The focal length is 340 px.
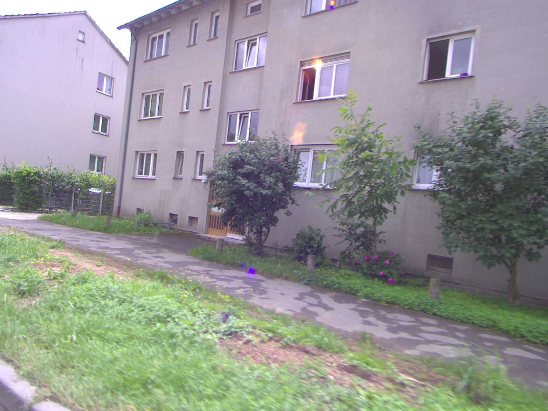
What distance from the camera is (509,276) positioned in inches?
292

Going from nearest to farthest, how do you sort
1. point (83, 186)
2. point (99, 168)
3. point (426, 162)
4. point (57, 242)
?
point (57, 242)
point (426, 162)
point (83, 186)
point (99, 168)

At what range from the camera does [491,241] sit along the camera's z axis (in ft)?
22.6

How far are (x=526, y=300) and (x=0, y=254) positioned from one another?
10405 mm

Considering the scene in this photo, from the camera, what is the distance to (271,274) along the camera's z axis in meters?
7.17

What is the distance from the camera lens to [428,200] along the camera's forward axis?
27.6ft

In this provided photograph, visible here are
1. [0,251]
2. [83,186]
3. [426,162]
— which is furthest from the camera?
[83,186]

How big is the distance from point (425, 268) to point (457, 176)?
10.6ft

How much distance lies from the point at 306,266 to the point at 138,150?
35.1 feet

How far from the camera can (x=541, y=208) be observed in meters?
5.96

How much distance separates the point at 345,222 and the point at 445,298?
8.56 ft

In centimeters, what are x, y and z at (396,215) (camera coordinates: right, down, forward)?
(261, 21, 734)

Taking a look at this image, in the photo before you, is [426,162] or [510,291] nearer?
[510,291]

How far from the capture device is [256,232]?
29.8 feet

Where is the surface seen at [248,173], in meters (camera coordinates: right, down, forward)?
(-0.68, -0.81, 9.01)

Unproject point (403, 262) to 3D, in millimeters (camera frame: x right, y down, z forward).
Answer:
(3132, 1327, 8300)

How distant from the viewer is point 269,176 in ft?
26.6

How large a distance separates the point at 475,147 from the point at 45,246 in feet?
28.6

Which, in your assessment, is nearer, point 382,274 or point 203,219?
point 382,274

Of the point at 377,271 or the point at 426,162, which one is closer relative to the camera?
the point at 377,271

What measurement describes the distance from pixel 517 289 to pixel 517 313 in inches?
25.6

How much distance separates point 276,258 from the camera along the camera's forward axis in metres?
8.58

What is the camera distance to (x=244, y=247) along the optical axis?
35.2 feet
